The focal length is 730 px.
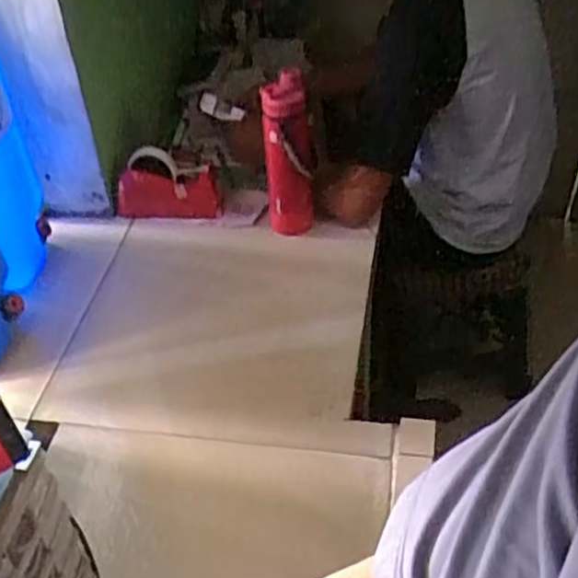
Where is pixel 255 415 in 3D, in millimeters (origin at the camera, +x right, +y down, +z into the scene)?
(-47, 178, 1011)

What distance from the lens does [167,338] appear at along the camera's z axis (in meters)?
1.133

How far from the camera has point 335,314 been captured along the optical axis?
1.172 meters

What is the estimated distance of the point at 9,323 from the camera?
110.9cm

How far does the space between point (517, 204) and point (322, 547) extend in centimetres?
87.4

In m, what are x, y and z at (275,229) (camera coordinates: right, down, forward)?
(-0.025, -0.103, 1.330)

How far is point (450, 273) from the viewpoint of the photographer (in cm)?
164.5

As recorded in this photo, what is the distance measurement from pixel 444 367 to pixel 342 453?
0.987m

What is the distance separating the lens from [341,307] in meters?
1.179

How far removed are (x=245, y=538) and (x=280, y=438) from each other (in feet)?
0.499

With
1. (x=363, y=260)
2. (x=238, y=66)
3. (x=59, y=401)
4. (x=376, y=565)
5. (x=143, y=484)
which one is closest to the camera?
(x=376, y=565)

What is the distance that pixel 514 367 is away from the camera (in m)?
1.914

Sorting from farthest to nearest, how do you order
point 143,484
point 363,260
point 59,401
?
point 363,260 > point 59,401 > point 143,484

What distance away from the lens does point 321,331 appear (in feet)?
3.757

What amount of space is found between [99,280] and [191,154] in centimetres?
45.5

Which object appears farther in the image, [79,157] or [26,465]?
[79,157]

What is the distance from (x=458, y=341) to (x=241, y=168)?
0.693 meters

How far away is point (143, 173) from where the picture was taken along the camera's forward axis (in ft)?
4.385

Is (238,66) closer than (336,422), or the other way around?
(336,422)

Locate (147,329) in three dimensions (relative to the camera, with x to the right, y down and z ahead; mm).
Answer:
(-223, 66, 1149)

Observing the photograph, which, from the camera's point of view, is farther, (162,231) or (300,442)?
(162,231)

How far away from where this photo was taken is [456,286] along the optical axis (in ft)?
5.521

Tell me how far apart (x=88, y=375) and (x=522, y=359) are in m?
1.234
